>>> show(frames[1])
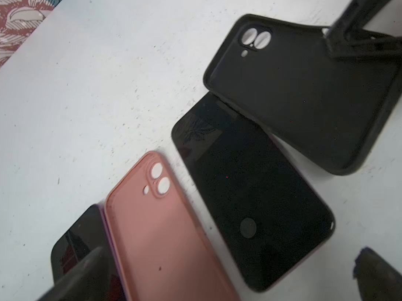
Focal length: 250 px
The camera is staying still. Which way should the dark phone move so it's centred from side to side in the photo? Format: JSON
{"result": "left"}
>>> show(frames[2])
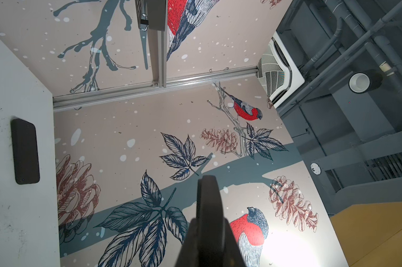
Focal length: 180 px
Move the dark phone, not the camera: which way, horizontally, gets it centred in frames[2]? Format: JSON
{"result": "right"}
